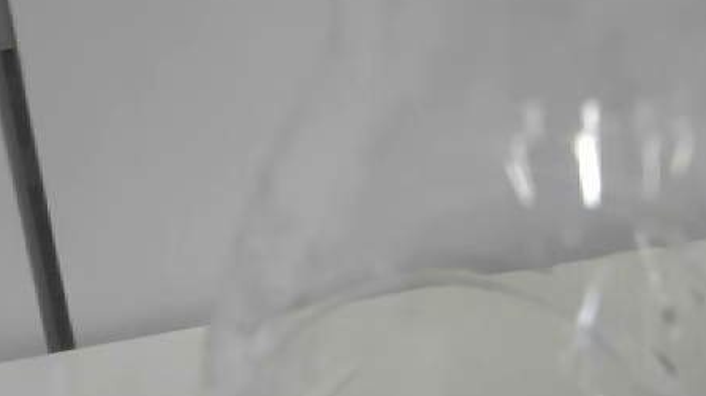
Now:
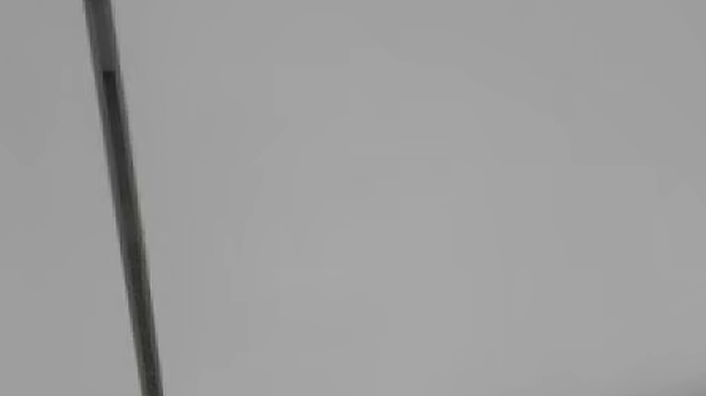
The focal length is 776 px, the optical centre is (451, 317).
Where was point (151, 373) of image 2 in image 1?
[13, 81]
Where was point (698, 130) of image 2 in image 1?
out of view
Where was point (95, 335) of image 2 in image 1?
out of view
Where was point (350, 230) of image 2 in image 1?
out of view
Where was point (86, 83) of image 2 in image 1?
out of view
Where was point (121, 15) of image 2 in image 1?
out of view
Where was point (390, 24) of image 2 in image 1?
out of view
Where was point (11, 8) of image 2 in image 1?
out of view
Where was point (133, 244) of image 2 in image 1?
out of view
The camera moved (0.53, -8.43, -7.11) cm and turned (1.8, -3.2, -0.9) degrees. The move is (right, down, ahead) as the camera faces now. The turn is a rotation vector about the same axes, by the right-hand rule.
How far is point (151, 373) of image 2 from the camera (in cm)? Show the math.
Same point in image 1: (13, 81)
Lens distortion: small
Without the rotation = (13, 81) rotated by (-1.8, 3.2, 0.9) degrees = (75, 108)
Parallax in y = 108 - 373 = -265 px
Pixels from centre = 108 - 317 = -209 px
Depth = (focal length * move down - pixels from centre * move ahead) / parallax = (776 * (-8.43) - (-209) * (-7.11)) / (-265) = (-6541.68 - 1485.99) / (-265) = -8027.67 / (-265) = 30.3 cm
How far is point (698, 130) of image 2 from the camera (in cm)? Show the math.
Same point in image 1: out of view, so can't triangulate
Estimated depth ~ 35.6 cm
